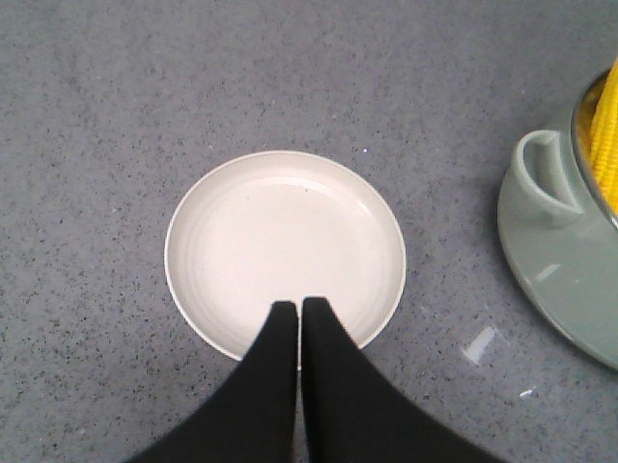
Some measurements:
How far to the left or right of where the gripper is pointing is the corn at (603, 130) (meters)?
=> 0.219 meters to the right.
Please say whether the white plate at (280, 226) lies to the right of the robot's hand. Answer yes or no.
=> No.
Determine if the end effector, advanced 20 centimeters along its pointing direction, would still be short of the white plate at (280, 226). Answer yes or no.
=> Yes.
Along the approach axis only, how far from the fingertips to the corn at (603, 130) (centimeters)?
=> 23.5 centimeters.
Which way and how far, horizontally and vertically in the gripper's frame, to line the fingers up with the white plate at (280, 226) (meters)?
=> 0.010 meters to the left / 0.095 meters down.
